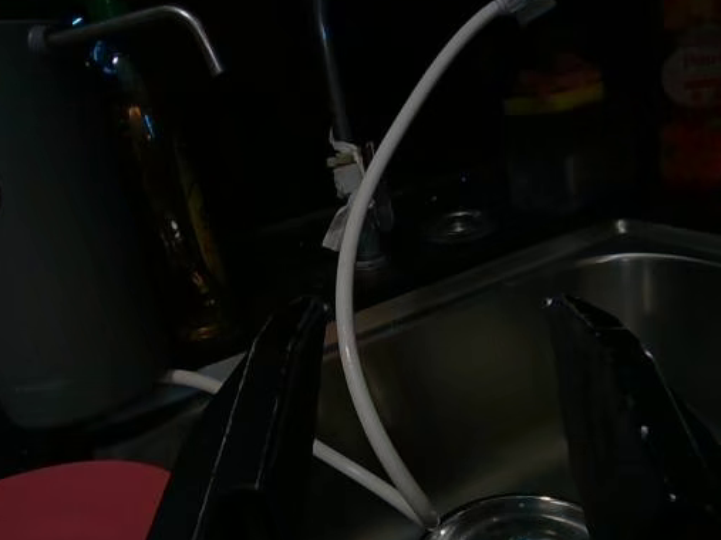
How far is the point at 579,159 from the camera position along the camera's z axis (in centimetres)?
53.9

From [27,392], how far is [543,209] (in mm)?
454

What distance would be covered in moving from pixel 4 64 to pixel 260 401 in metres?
0.31

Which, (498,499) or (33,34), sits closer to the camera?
(33,34)

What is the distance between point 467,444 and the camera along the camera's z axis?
476 millimetres

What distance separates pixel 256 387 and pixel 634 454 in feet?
0.16

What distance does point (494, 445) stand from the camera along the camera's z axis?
0.48 m

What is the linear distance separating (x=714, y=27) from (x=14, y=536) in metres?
0.60

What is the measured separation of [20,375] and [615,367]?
0.36 metres

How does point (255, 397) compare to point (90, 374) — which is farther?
point (90, 374)

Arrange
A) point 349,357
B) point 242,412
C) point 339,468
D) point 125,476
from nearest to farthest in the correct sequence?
point 242,412
point 125,476
point 349,357
point 339,468

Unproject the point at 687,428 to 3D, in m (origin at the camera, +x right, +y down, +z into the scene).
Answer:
(0.040, 0.020, 0.069)

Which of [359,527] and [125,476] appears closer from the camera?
[125,476]

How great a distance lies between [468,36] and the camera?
38.3 cm

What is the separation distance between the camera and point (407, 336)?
1.496 ft

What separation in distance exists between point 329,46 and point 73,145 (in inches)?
7.99

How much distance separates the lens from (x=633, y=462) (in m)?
0.07

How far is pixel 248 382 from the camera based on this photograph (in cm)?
8.0

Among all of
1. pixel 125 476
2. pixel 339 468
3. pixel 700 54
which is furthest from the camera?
pixel 700 54

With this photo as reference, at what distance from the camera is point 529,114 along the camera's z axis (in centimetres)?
53.6

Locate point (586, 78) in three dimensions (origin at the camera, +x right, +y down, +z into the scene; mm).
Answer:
(215, -182, 527)

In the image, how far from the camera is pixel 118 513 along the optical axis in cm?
26.9

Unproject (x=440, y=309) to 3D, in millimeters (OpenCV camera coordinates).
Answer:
(65, 31, 468)
